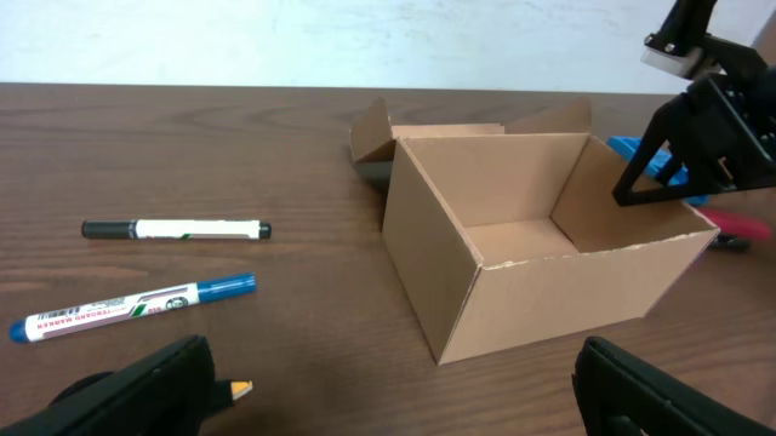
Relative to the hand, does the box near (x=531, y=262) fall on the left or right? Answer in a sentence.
I'd say right.
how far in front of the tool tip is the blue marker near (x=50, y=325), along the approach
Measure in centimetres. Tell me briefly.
Looks like 11.2 centimeters.
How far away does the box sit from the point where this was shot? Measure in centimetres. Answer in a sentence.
The camera is 21.0 centimeters from the box.
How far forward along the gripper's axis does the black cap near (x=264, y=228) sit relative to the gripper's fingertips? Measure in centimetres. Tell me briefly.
21.9 centimeters along the approach axis.
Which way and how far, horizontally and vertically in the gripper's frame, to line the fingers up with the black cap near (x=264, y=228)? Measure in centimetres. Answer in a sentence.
Shift 10.4 centimeters left and 7.9 centimeters down.
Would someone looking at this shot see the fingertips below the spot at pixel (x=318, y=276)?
Yes.
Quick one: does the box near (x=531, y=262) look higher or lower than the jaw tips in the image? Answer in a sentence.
The box near (x=531, y=262) is higher in the image.
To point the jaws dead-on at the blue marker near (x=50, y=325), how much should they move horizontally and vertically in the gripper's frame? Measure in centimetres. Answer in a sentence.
It's 20.6 centimeters left and 9.0 centimeters down.
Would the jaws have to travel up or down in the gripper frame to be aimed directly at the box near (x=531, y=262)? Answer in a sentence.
You'd move down.
